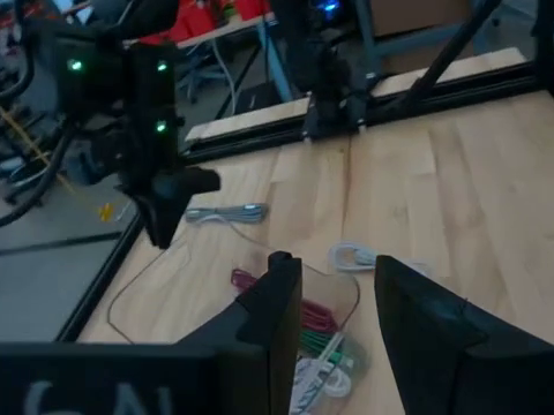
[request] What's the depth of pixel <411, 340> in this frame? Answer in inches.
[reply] 3.0
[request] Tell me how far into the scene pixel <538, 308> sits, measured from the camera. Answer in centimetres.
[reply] 34.1
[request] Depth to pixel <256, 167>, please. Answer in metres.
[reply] 0.734
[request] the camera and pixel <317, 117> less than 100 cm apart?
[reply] yes
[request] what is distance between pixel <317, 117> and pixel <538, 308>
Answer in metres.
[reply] 0.501
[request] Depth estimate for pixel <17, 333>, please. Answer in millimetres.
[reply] 2094
